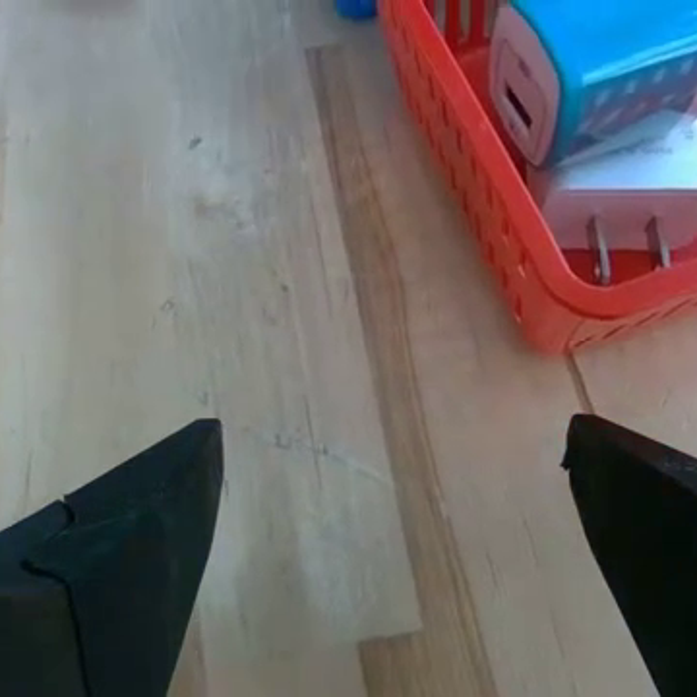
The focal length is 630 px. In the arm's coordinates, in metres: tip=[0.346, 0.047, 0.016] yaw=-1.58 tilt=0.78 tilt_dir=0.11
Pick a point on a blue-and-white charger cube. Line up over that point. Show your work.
Blue-and-white charger cube: pixel (606, 70)
Spot straight below the gripper: (415, 488)
Gap right in the image ≈ 0.035 m
Gap up in the image ≈ 0.060 m
Image right, in the arm's axes = (cos(yaw), sin(yaw)) = (cos(-1.58), sin(-1.58)) = (-0.009, -1.000)
Image up, in the arm's axes = (-sin(yaw), cos(yaw)) = (1.000, -0.009)
Move = gap right · image right + gap up · image up = 0.035 · (-0.009, -1.000) + 0.060 · (1.000, -0.009) = (0.060, -0.036) m
Target = tip + move = (0.346, 0.047) + (0.060, -0.036) = (0.406, 0.011) m
Length of the move = √(0.060² + (-0.036)²) = 0.070 m
Lined up before the move (within 0.02 m)? 0.070 ≥ 0.02, so no
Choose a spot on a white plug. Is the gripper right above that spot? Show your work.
White plug: pixel (634, 194)
Spot straight below the gripper: (415, 488)
Gap right in the image ≈ 0.047 m
Gap up in the image ≈ 0.053 m
Image right, in the arm's axes = (cos(yaw), sin(yaw)) = (cos(-1.58), sin(-1.58)) = (-0.009, -1.000)
Image up, in the arm's axes = (-sin(yaw), cos(yaw)) = (1.000, -0.009)
Move = gap right · image right + gap up · image up = 0.047 · (-0.009, -1.000) + 0.053 · (1.000, -0.009) = (0.053, -0.047) m
Target = tip + move = (0.346, 0.047) + (0.053, -0.047) = (0.399, 0.000) m
Length of the move = √(0.053² + (-0.047)²) = 0.071 m
Lined up (within 0.02 m)? 0.071 ≥ 0.02, so no
